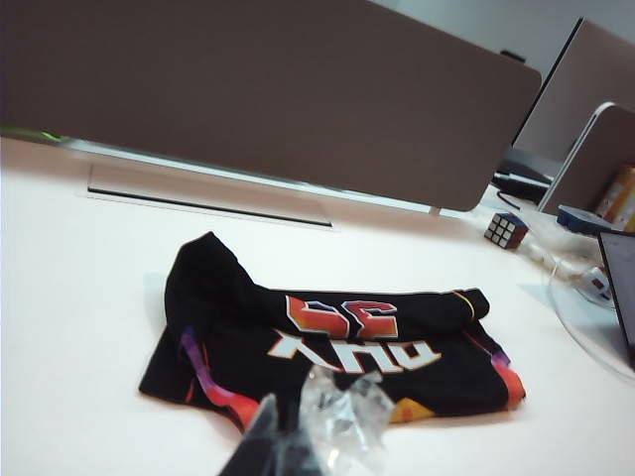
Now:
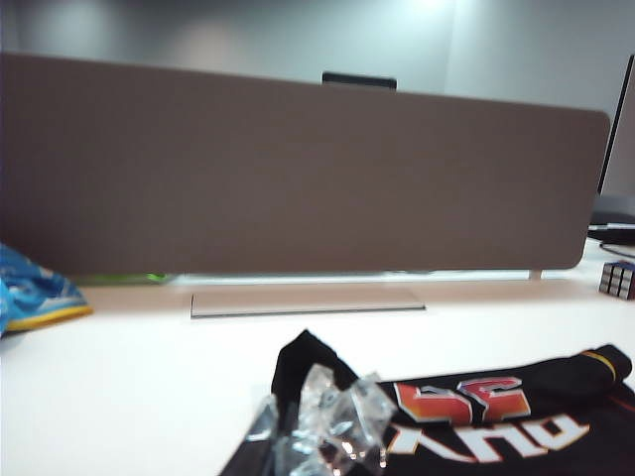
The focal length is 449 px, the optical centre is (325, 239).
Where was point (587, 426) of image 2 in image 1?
[440, 354]
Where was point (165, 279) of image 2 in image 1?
[61, 140]
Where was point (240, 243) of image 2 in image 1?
[153, 119]
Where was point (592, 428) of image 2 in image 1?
[443, 356]
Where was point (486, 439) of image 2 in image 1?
[355, 353]
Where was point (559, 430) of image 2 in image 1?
[416, 354]
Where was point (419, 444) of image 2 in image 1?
[297, 350]
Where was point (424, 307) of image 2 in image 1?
[329, 224]
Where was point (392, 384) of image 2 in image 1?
[284, 294]
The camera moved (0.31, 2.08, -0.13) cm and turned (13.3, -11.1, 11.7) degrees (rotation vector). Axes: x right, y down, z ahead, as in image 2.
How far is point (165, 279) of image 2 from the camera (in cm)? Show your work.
In image 1: (61, 140)
Lens distortion: small
Corrected for the turn = (61, 140) rotated by (-13.3, 11.1, -11.7) degrees = (166, 291)
Disparity in y = 291 − 279 = 12 px
Pixels from centre = 291 − 239 = 52 px
Depth = (focal length × move down − pixels from centre × move ahead) ÷ disparity = (449 × 2.08 − 52 × (-0.13)) ÷ 12 = (933.92 − (-6.76)) ÷ 12 = 940.68 ÷ 12 = 78.4 cm
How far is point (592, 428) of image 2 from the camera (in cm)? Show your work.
In image 1: (443, 356)
Lens distortion: small
Corrected for the turn = (443, 356) rotated by (-13.3, 11.1, -11.7) degrees = (596, 450)
Disparity in y = 450 − 428 = 22 px
Pixels from centre = 450 − 239 = 211 px
Depth = (focal length × move down − pixels from centre × move ahead) ÷ disparity = (449 × 2.08 − 211 × (-0.13)) ÷ 22 = (933.92 − (-27.43)) ÷ 22 = 961.35 ÷ 22 = 43.7 cm
